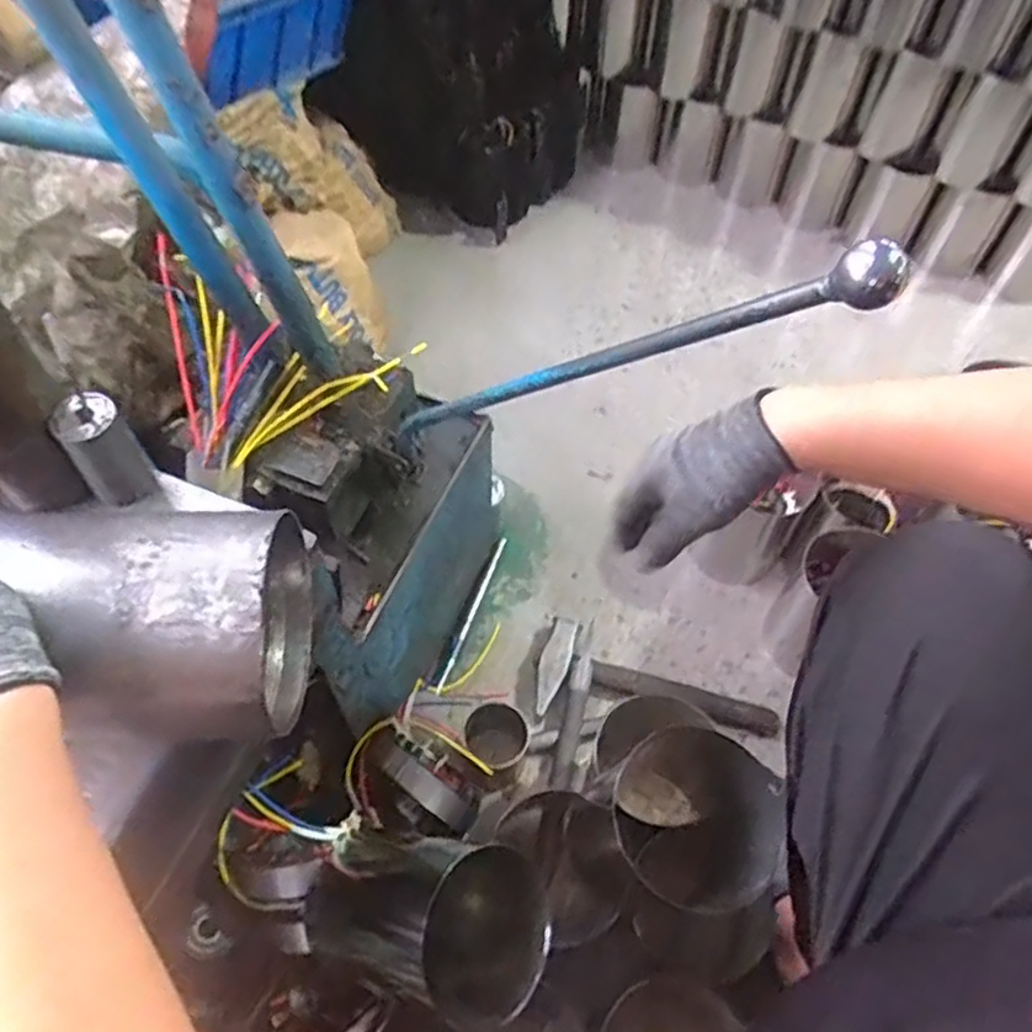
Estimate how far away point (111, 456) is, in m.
0.51
